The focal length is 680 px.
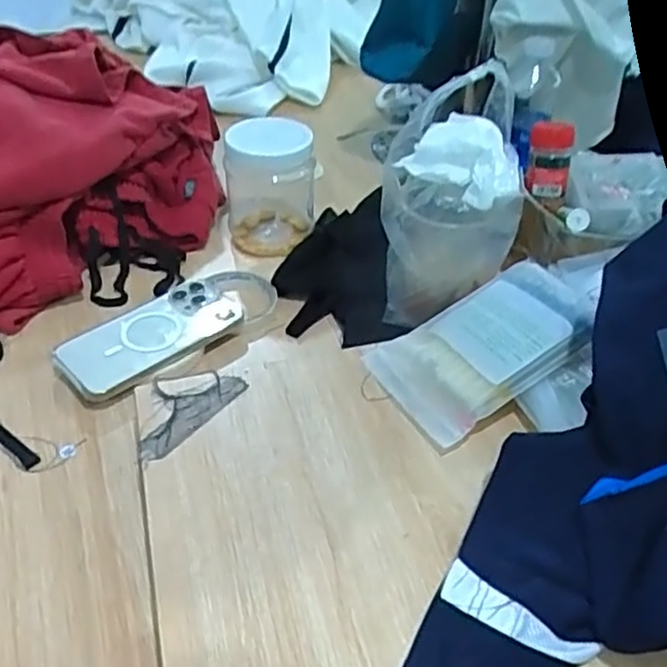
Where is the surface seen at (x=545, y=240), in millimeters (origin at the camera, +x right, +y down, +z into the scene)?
(202, -88, 643)

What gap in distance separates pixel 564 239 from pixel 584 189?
0.053m

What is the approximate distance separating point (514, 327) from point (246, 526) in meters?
0.254

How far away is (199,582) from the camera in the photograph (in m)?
0.417

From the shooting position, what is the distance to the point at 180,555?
16.79 inches

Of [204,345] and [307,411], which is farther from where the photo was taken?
[204,345]

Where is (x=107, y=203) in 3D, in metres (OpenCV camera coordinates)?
(-0.232, -0.134, 0.695)

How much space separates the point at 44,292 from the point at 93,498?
0.767 ft

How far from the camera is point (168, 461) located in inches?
18.98

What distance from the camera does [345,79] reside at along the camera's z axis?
1123 mm

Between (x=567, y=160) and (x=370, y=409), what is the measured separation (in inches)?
13.06

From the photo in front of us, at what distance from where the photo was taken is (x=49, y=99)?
2.266 feet

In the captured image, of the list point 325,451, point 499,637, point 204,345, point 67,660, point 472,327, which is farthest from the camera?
point 204,345

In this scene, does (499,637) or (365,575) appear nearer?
(499,637)

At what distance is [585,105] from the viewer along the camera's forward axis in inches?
31.31

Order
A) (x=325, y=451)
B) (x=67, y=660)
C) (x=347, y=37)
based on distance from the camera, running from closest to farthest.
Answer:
1. (x=67, y=660)
2. (x=325, y=451)
3. (x=347, y=37)

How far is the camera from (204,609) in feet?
1.329

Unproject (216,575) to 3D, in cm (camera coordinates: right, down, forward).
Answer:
(-7.2, 15.1, 42.1)

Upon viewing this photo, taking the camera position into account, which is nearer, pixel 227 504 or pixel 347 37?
pixel 227 504

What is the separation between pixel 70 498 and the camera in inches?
20.17

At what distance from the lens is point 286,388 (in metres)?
0.532

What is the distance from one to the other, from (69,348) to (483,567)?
0.391m

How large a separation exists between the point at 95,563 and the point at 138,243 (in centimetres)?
36.0
